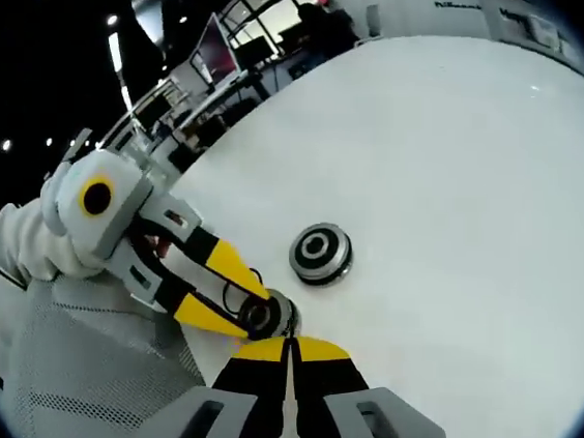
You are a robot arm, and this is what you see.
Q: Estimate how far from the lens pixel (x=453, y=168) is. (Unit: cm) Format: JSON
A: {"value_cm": 14.5}
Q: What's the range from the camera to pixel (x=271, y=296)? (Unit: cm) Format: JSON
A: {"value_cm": 13.9}
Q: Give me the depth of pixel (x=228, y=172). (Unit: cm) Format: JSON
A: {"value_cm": 36.5}
